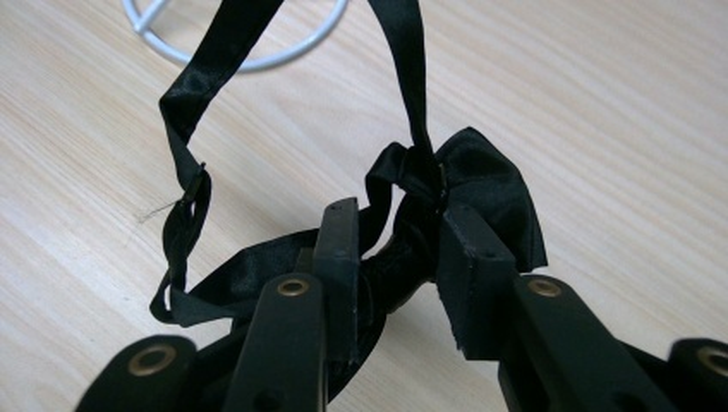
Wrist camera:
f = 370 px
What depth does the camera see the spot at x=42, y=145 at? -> Its depth is about 7.7 in.
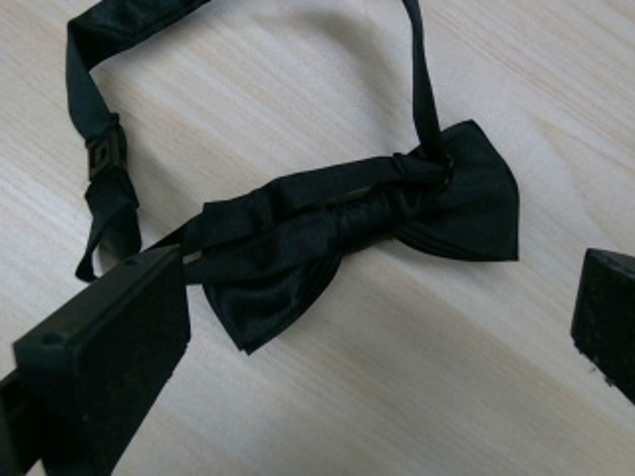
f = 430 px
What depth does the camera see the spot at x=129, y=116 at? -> Its depth is about 5.8 in.
